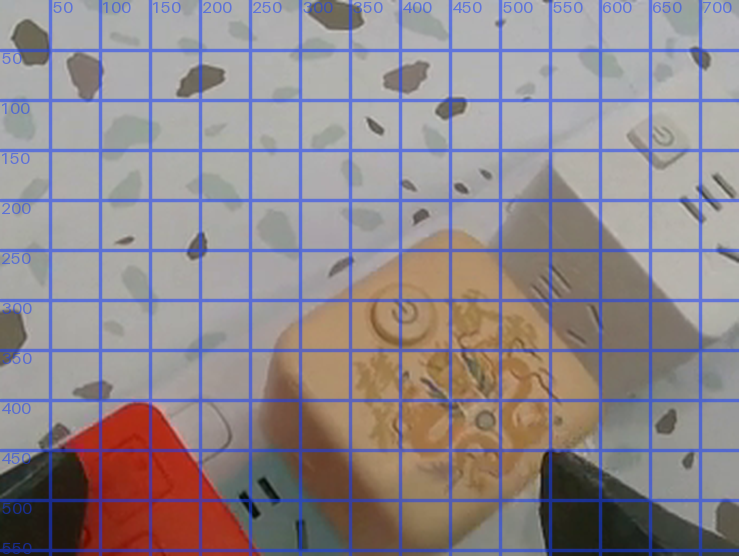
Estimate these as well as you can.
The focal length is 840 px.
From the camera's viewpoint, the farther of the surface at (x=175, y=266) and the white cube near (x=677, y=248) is the surface at (x=175, y=266).
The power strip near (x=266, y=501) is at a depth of 215 mm.
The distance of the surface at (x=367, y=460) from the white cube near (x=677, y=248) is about 92 mm.
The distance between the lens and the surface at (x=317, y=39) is 323 mm.
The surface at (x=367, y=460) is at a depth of 165 mm.
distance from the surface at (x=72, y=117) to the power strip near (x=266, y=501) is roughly 155 mm
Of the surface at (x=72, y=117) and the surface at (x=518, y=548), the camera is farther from the surface at (x=72, y=117).
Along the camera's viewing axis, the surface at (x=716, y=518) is 267 mm out.
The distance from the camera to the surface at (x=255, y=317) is 269 mm.
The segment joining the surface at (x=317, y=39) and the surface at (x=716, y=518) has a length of 220 mm.
